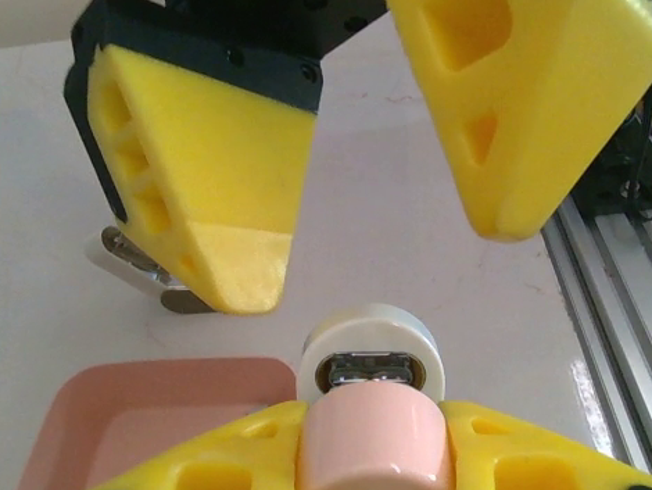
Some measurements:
| sensor-to-spot at pixel (222, 489) distance (mm) | 71 |
| d(the spot at pixel (633, 124), the spot at pixel (161, 70)) (mm) | 377 |
| the spot at pixel (161, 70) camera distance (mm) | 121 |
| more distant of the spot at pixel (330, 474) / the spot at pixel (633, 124) | spot at pixel (633, 124) |
